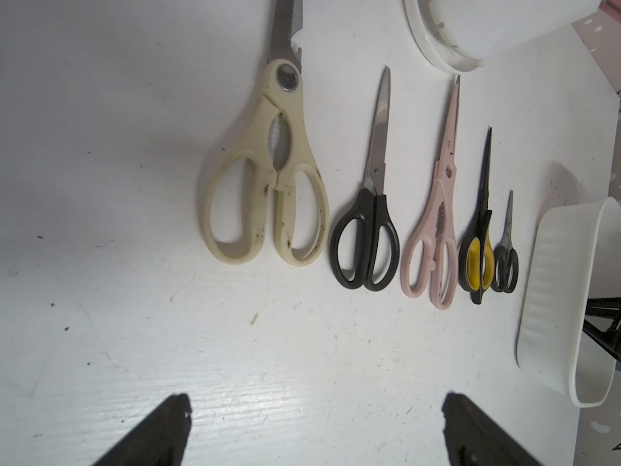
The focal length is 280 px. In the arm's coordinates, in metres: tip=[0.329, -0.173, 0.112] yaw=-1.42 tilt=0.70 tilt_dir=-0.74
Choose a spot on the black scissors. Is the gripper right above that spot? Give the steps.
Black scissors: pixel (505, 280)
Spot straight below the gripper: (232, 324)
Gap right in the picture ≈ 0.325 m
Gap up in the picture ≈ -0.001 m
Picture right, in the arm's axes = (cos(yaw), sin(yaw)) = (cos(-1.42), sin(-1.42)) = (0.150, -0.989)
Picture up, in the arm's axes = (-sin(yaw), cos(yaw)) = (0.989, 0.150)
Move = gap right × picture right + gap up × picture up = 0.325 × (0.150, -0.989) + (-0.001) × (0.989, 0.150) = (0.048, -0.322) m
Target = tip + move = (0.329, -0.173) + (0.048, -0.322) = (0.377, -0.495) m
Length of the move = √(0.048² + (-0.322)²) = 0.326 m
Lined up (within 0.02 m)? 0.326 ≥ 0.02, so no
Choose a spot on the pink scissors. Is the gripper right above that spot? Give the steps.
Pink scissors: pixel (435, 227)
Spot straight below the gripper: (232, 324)
Gap right in the picture ≈ 0.192 m
Gap up in the picture ≈ 0.058 m
Picture right, in the arm's axes = (cos(yaw), sin(yaw)) = (cos(-1.42), sin(-1.42)) = (0.150, -0.989)
Picture up, in the arm's axes = (-sin(yaw), cos(yaw)) = (0.989, 0.150)
Move = gap right × picture right + gap up × picture up = 0.192 × (0.150, -0.989) + 0.058 × (0.989, 0.150) = (0.086, -0.181) m
Target = tip + move = (0.329, -0.173) + (0.086, -0.181) = (0.415, -0.354) m
Length of the move = √(0.086² + (-0.181)²) = 0.200 m
Lined up (within 0.02 m)? 0.200 ≥ 0.02, so no
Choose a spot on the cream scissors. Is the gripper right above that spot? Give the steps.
Cream scissors: pixel (282, 86)
Spot straight below the gripper: (232, 324)
Gap right in the picture ≈ 0.028 m
Gap up in the picture ≈ 0.139 m
Picture right, in the arm's axes = (cos(yaw), sin(yaw)) = (cos(-1.42), sin(-1.42)) = (0.150, -0.989)
Picture up, in the arm's axes = (-sin(yaw), cos(yaw)) = (0.989, 0.150)
Move = gap right × picture right + gap up × picture up = 0.028 × (0.150, -0.989) + 0.139 × (0.989, 0.150) = (0.142, -0.007) m
Target = tip + move = (0.329, -0.173) + (0.142, -0.007) = (0.471, -0.180) m
Length of the move = √(0.142² + (-0.007)²) = 0.142 m
Lined up (within 0.02 m)? 0.142 ≥ 0.02, so no
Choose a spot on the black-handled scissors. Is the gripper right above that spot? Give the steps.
Black-handled scissors: pixel (368, 212)
Spot straight below the gripper: (232, 324)
Gap right in the picture ≈ 0.103 m
Gap up in the picture ≈ 0.069 m
Picture right, in the arm's axes = (cos(yaw), sin(yaw)) = (cos(-1.42), sin(-1.42)) = (0.150, -0.989)
Picture up, in the arm's axes = (-sin(yaw), cos(yaw)) = (0.989, 0.150)
Move = gap right × picture right + gap up × picture up = 0.103 × (0.150, -0.989) + 0.069 × (0.989, 0.150) = (0.084, -0.092) m
Target = tip + move = (0.329, -0.173) + (0.084, -0.092) = (0.413, -0.265) m
Length of the move = √(0.084² + (-0.092)²) = 0.125 m
Lined up (within 0.02 m)? 0.125 ≥ 0.02, so no
